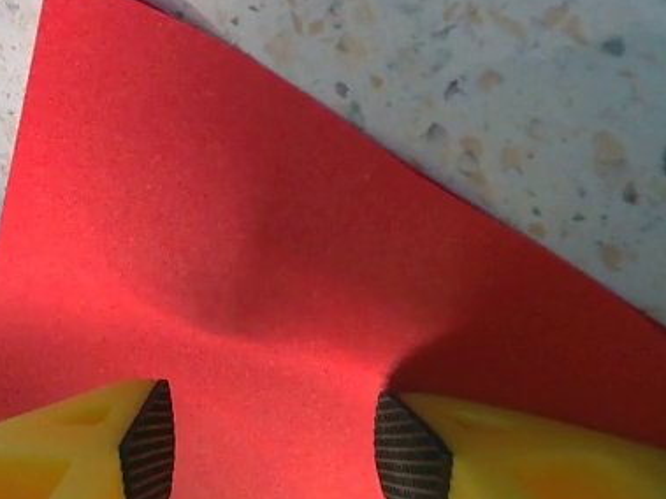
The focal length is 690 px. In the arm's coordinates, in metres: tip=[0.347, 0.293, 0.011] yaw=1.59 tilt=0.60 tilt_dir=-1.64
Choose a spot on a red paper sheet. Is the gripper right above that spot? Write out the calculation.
Red paper sheet: at (206, 236)
Spot straight below the gripper: (308, 388)
Offset right in the image: about -0.016 m
Offset up in the image: about 0.020 m
Image right, in the arm's axes = (cos(yaw), sin(yaw)) = (cos(1.59), sin(1.59)) = (-0.019, 1.000)
Image up, in the arm's axes = (-sin(yaw), cos(yaw)) = (-1.000, -0.019)
Move = offset right * image right + offset up * image up = -0.016 * (-0.019, 1.000) + 0.020 * (-1.000, -0.019) = (-0.020, -0.016) m
New position = tip + move = (0.347, 0.293) + (-0.020, -0.016) = (0.327, 0.277) m
Length of the move = sqrt((-0.020)^2 + (-0.016)^2) = 0.026 m
Lined up (within 0.02 m)? 0.026 >= 0.02, so no
